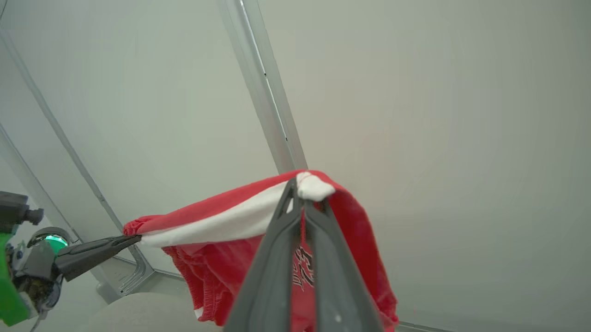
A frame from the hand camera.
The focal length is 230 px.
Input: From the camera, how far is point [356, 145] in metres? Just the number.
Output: 0.410
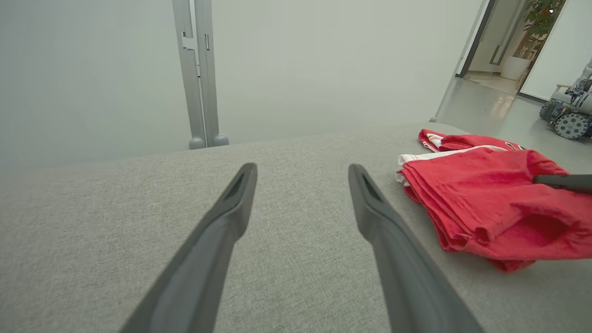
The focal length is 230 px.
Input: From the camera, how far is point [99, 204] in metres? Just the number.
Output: 0.231
